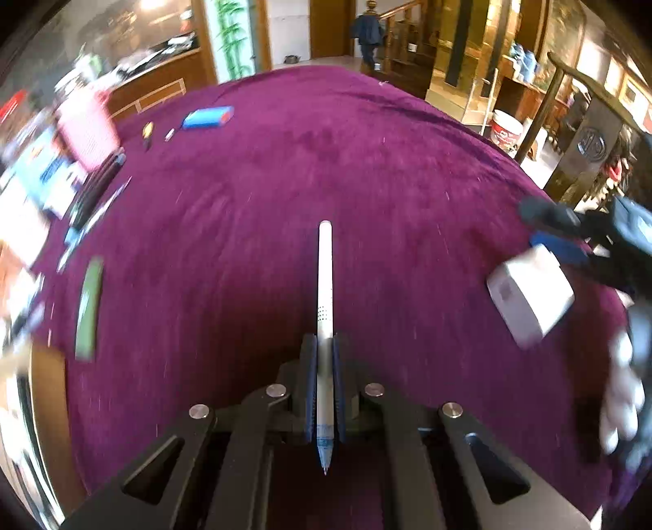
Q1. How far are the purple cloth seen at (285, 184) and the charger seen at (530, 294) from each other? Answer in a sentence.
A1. I'd say 0.197 meters.

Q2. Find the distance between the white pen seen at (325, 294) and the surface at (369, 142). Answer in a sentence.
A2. They're about 0.189 meters apart.

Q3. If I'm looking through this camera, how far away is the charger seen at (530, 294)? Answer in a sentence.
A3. The charger seen at (530, 294) sits about 0.111 meters away.

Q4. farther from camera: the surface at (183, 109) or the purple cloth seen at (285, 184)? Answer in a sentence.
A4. The surface at (183, 109) is further away.

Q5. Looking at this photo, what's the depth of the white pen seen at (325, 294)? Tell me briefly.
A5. 0.131 meters.

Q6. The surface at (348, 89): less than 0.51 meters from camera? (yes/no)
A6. yes

